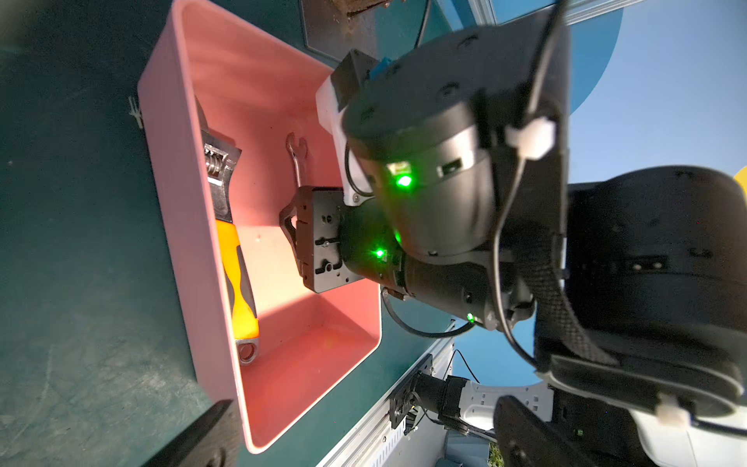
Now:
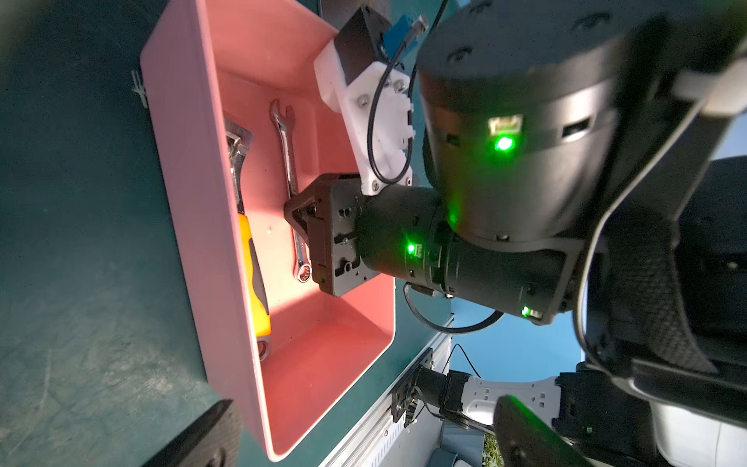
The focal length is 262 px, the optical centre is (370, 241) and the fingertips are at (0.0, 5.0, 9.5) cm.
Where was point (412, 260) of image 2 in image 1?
[380, 264]
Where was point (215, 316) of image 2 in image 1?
[201, 315]
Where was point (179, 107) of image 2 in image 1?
[169, 127]
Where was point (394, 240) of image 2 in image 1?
[367, 245]
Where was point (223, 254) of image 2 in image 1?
[205, 256]
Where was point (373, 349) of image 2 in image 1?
[360, 351]
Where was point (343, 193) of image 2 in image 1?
[326, 202]
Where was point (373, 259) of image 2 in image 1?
[352, 262]
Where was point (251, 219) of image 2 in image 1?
[239, 228]
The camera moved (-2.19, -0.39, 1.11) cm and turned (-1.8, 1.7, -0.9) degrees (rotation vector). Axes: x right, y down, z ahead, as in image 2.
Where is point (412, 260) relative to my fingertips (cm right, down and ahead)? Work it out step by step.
Same point in image 1: (380, 264)
Lens distortion: small
Without the rotation = (380, 264) rotated by (1.8, -1.7, 0.9) degrees = (372, 256)
Shift in x = 372 − 412 = -40 px
Pixels from centre = 372 − 370 = 2 px
Depth = (focal length × move right − pixels from centre × move ahead) / shift = (262 × (-2.19) − 2 × 1.11) / (-40) = (-573.78 − 2.22) / (-40) = -576 / (-40) = 14.4 cm
Right of the camera = (x − centre x) × depth / focal length = (412 − 370) × 14.4 / 262 = 2.3 cm
Down from the camera = (y − centre y) × depth / focal length = (260 − 241) × 14.4 / 262 = 1.0 cm
Offset = (right, down, depth) − fingertips = (2.3, 1.0, 14.4) − (0.0, 5.0, 9.5) = (2.3, -4.0, 4.9) cm
If I closed now, would that point be between the fingertips? no
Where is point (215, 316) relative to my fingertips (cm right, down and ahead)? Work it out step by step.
Same point in image 1: (201, 315)
Lens distortion: small
Without the rotation = (201, 315) rotated by (1.8, -1.7, 0.9) degrees = (190, 305)
Shift in x = 190 − 215 = -25 px
Pixels from centre = 190 − 370 = -180 px
Depth = (focal length × move right − pixels from centre × move ahead) / shift = (262 × (-2.19) − (-180) × 1.11) / (-25) = (-573.78 − (-199.8)) / (-25) = -373.98 / (-25) = 15.0 cm
Right of the camera ≈ -8.9 cm
Down from the camera ≈ 4.0 cm
Offset = (right, down, depth) − fingertips = (-8.9, 4.0, 15.0) − (0.0, 5.0, 9.5) = (-8.9, -1.0, 5.5) cm
If I closed now, would that point be between the fingertips? no
